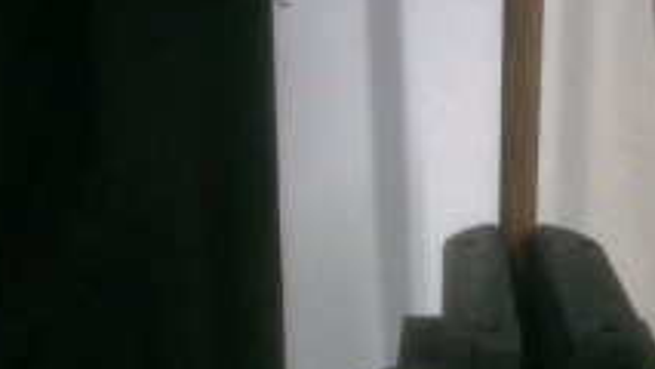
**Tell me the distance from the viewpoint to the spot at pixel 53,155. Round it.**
0.19 metres

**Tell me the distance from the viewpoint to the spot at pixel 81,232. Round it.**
0.20 metres

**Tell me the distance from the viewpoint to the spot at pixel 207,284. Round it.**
0.19 metres

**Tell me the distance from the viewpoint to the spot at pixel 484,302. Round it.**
0.08 metres

